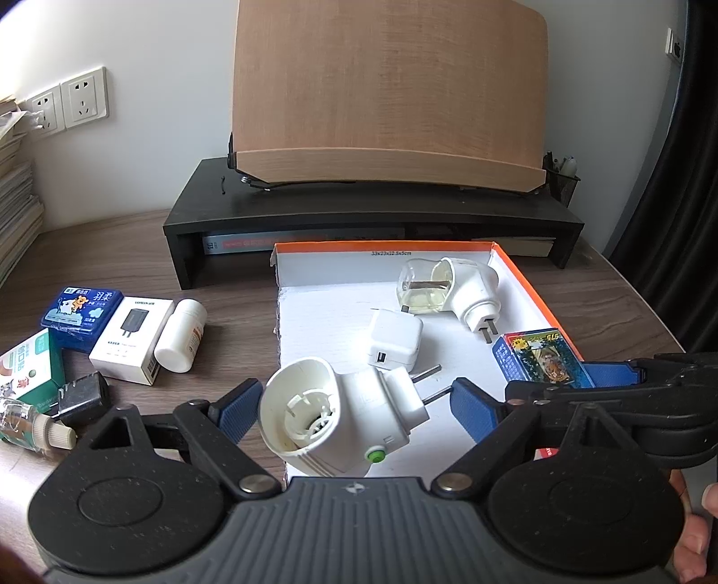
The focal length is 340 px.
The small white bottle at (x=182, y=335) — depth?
The small white bottle at (x=182, y=335) sits about 23.1 cm away.
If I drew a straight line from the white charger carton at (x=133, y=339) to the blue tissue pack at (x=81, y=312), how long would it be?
Close to 7.4 cm.
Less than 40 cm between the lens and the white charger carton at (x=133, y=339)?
yes
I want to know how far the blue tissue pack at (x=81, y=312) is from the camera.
Maybe 22.8 cm.
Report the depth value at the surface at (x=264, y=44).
Somewhere near 25.1 cm.
